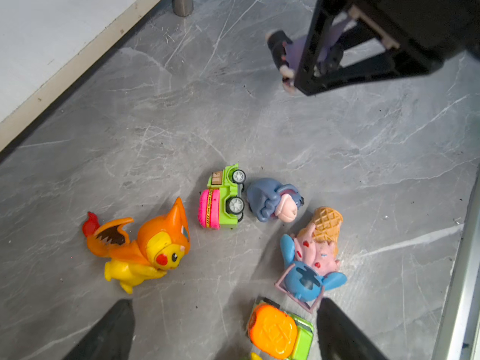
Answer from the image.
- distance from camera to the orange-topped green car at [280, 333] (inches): 6.4
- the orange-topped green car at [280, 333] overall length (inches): 1.7
